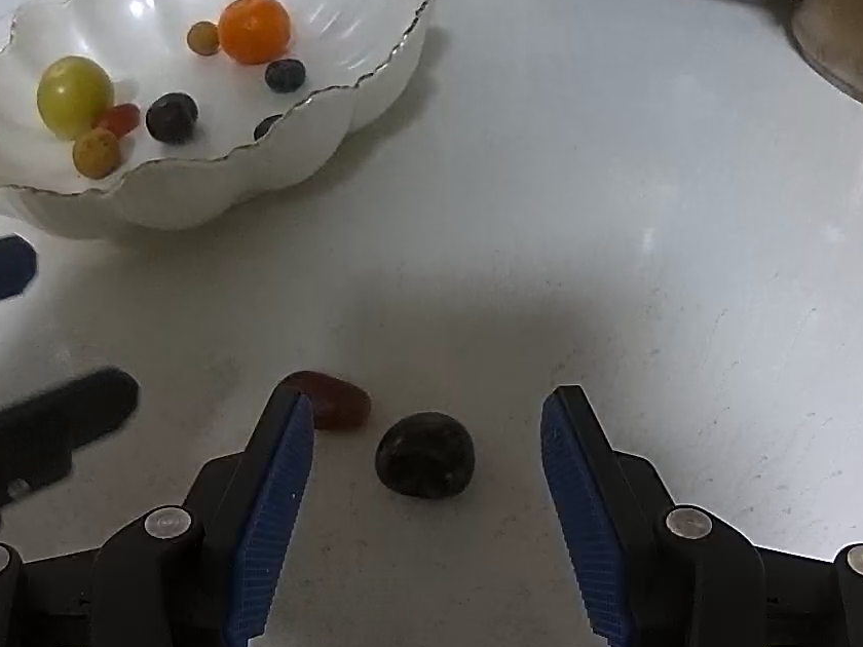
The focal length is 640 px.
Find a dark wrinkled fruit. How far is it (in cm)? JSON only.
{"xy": [425, 455], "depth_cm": 17.3}
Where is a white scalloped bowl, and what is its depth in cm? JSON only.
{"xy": [357, 0], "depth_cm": 35.5}
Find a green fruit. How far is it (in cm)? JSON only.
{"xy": [71, 92], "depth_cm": 30.6}
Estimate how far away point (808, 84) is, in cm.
32.7
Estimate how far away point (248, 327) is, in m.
0.237
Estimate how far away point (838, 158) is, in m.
0.279
